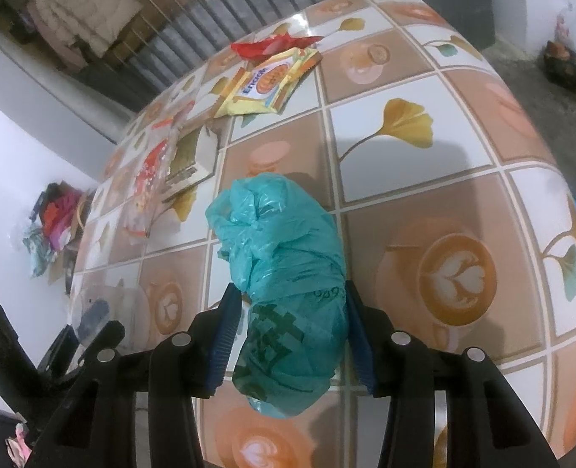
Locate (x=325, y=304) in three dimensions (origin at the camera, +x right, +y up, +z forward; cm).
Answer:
(1.4, -2.7, 9.6)

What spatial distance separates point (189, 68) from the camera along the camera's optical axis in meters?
1.923

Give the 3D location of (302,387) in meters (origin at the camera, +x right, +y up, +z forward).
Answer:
(0.005, -0.057, 0.085)

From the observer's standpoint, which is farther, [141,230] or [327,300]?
[141,230]

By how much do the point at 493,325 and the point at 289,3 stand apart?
2341 mm

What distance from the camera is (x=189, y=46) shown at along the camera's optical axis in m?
1.730

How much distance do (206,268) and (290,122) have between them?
0.438 ft

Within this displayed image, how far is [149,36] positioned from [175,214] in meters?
2.386

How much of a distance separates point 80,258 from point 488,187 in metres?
0.537

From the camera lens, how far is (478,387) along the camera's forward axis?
0.047 m

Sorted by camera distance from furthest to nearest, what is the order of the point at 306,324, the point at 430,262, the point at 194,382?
1. the point at 430,262
2. the point at 306,324
3. the point at 194,382

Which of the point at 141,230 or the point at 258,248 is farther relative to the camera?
the point at 141,230

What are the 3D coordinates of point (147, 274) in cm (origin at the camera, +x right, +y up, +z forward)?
(-13.3, -3.9, 22.0)

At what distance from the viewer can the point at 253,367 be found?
85 mm

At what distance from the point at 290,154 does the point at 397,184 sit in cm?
8.4

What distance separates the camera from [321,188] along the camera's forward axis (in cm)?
15.9

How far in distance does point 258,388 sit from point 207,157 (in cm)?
19.4

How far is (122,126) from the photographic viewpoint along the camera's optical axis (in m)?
1.206

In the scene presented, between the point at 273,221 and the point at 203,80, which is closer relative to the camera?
the point at 273,221

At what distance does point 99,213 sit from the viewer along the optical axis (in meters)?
0.371

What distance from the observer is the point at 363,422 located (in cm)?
9.5

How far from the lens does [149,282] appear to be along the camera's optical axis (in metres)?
0.214

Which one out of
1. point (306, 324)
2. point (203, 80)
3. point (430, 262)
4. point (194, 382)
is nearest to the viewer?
point (194, 382)
